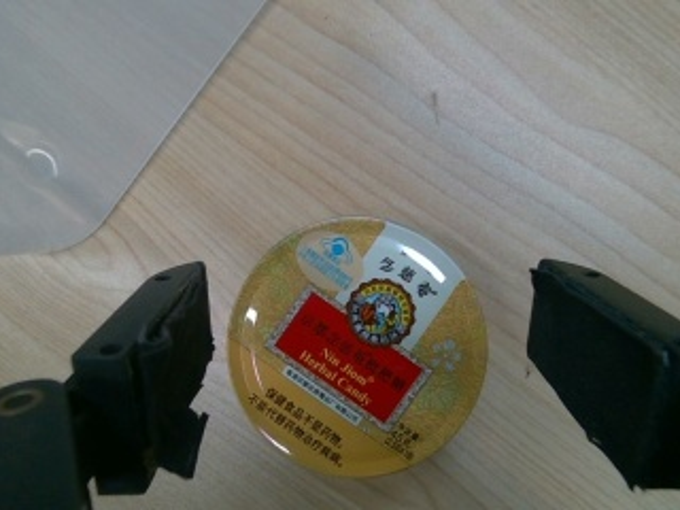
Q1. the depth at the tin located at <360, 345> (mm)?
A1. The camera is 123mm from the tin located at <360, 345>.

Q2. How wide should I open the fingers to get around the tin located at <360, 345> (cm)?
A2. It measures about 6.8cm.

